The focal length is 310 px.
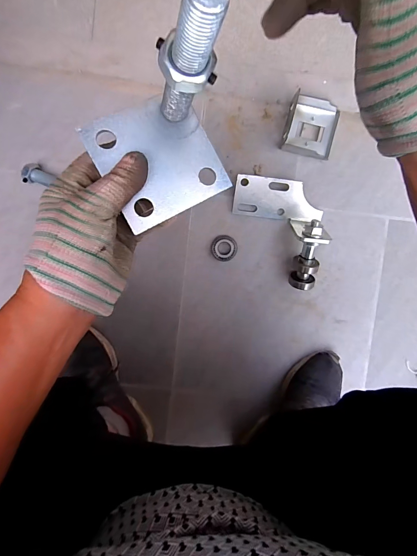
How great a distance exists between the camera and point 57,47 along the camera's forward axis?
0.550 meters

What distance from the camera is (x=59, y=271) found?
0.226 meters

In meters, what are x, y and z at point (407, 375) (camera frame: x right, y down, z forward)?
(0.421, 0.202, 0.662)

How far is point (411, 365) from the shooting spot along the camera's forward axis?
66.1 centimetres

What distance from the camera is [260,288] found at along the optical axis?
2.083 ft

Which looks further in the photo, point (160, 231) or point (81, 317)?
point (160, 231)

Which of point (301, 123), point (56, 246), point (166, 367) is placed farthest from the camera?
point (166, 367)

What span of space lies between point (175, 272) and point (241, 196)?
7.81 inches

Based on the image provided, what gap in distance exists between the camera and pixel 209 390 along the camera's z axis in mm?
676

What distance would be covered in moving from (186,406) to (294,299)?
1.030 feet

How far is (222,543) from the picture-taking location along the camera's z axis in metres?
0.239

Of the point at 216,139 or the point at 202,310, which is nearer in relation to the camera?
the point at 216,139

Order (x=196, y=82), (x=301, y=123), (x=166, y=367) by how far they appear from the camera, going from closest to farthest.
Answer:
(x=196, y=82) < (x=301, y=123) < (x=166, y=367)

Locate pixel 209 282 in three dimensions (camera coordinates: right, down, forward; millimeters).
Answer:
(4, 7, 642)

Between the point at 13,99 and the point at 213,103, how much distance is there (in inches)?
14.63

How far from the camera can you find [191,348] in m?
0.661

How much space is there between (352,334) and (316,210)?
27.2 centimetres

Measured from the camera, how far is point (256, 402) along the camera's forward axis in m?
0.665

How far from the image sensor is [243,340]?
25.69 inches

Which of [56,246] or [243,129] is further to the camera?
[243,129]

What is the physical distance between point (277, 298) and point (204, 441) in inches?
13.00

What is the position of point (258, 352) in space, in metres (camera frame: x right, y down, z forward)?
(0.105, 0.150, 0.654)

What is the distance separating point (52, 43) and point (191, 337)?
0.611 m
